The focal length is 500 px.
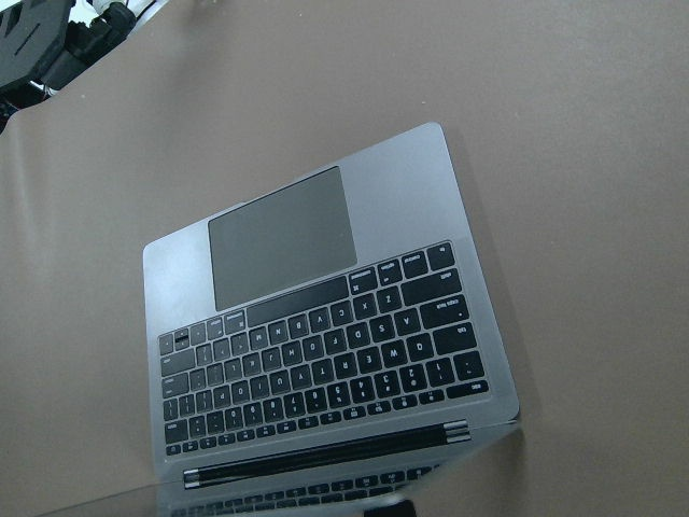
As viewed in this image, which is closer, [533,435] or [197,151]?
[533,435]

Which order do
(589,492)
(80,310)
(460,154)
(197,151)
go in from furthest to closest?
(80,310)
(197,151)
(460,154)
(589,492)

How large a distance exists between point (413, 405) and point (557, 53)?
25.7cm

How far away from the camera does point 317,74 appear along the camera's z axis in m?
0.436

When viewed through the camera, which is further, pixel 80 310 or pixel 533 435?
pixel 80 310

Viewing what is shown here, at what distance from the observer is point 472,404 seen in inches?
12.15

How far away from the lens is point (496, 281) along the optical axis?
0.326m

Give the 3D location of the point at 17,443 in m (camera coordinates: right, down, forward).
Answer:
(-0.345, 0.196, 0.521)

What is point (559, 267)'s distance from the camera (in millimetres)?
310

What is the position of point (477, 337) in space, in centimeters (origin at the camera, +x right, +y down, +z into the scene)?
(8.3, 5.1, 31.6)

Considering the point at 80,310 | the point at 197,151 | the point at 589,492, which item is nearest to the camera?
the point at 589,492

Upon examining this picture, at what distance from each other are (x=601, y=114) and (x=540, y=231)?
3.29 inches

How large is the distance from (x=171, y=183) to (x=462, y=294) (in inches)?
12.41

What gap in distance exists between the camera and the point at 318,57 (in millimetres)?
440

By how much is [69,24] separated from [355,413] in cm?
65.0

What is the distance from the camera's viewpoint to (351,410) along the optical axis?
0.344 meters

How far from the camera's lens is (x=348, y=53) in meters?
0.425

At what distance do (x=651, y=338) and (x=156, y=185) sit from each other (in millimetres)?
442

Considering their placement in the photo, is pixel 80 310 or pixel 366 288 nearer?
pixel 366 288

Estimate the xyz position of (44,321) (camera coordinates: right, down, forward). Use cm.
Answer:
(-32.8, 7.0, 54.2)

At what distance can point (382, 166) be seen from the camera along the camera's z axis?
0.375 metres

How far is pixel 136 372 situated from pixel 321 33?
35.1 centimetres

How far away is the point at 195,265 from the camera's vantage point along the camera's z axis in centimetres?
44.3
